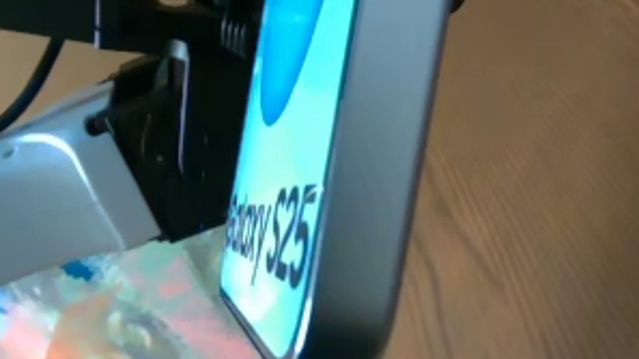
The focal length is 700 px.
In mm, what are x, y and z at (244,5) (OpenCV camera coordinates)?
(-23, -52, 216)

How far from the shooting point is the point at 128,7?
0.241 meters

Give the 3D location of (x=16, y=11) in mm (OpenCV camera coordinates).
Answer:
(-101, -56, 231)

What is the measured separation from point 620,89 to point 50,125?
0.336 metres

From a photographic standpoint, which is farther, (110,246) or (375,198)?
(110,246)

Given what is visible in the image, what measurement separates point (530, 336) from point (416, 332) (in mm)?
139

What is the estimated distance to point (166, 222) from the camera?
0.860 ft

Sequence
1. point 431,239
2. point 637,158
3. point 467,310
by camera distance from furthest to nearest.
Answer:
point 431,239, point 467,310, point 637,158

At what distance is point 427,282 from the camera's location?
57.2 cm

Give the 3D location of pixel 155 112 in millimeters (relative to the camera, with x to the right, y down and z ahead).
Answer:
(-59, -24, 250)

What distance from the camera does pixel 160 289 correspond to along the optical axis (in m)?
1.002

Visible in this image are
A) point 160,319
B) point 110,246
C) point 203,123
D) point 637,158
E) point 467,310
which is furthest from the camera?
point 160,319

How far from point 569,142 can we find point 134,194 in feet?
1.022

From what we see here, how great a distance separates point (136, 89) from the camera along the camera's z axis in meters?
0.266

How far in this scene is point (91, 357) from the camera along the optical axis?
1.043 meters

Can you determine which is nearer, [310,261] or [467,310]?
[310,261]

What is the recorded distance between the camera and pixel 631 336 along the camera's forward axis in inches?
14.27

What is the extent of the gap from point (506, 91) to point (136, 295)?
64.8 cm

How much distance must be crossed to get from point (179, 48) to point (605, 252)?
0.275m

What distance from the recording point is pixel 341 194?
56 mm

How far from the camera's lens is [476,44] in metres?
0.635

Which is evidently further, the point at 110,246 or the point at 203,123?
the point at 110,246

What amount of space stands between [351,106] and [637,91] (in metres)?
0.413
